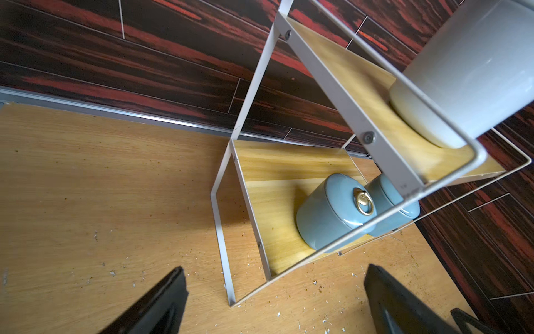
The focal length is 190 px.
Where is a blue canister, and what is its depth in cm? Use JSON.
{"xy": [338, 206], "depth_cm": 20.3}
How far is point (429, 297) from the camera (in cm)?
52.9
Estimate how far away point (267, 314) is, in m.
0.33
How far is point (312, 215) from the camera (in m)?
0.23
